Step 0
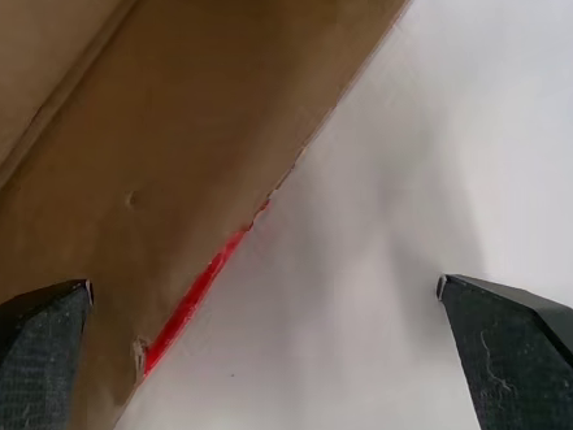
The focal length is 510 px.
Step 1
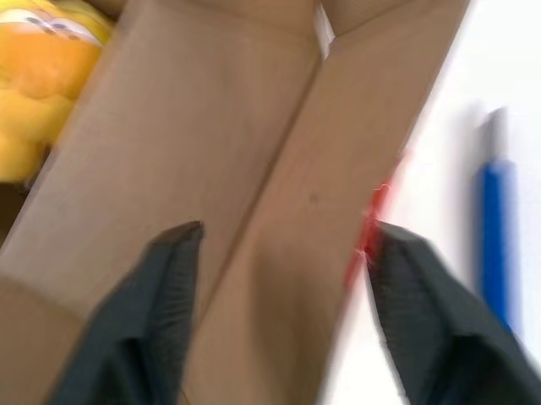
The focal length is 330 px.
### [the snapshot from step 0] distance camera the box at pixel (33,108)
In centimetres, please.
Around 11.3 cm.

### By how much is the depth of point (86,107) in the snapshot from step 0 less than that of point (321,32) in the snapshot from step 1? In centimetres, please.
5.1 cm.

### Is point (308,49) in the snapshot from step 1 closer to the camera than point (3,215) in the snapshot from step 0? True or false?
False.

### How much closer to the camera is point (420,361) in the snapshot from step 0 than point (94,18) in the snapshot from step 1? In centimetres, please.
7.0 cm.

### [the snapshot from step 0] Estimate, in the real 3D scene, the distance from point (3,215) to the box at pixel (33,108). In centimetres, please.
Around 2.5 cm.

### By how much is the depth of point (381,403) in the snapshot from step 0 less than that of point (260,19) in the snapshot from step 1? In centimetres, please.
6.6 cm.

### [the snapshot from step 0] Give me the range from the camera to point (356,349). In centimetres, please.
Around 11.1 cm.

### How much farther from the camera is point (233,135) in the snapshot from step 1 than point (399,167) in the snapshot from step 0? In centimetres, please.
5.1 cm.

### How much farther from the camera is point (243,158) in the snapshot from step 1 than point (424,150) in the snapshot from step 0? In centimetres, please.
4.9 cm.

